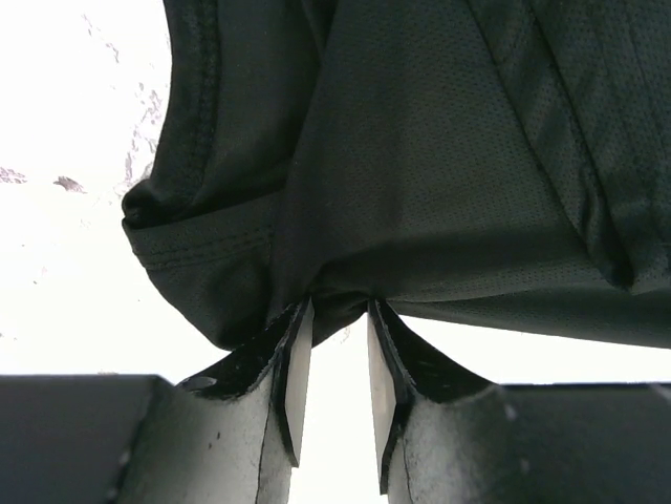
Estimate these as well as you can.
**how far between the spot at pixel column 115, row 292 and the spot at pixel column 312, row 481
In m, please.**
0.147

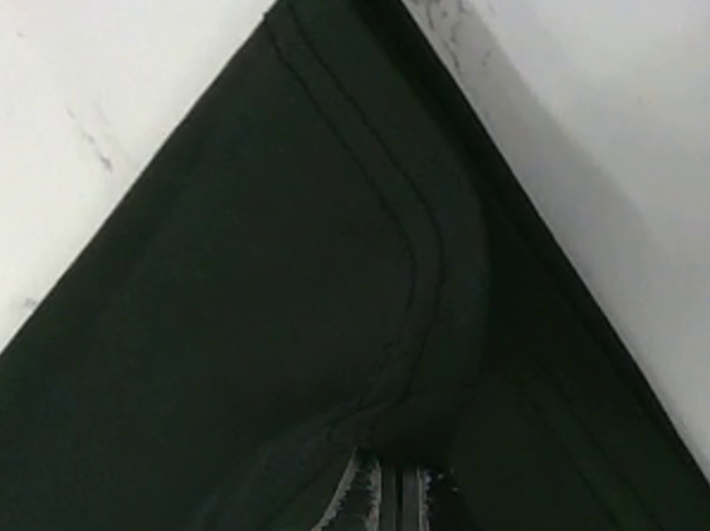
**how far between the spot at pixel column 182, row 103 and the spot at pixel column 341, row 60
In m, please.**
0.047

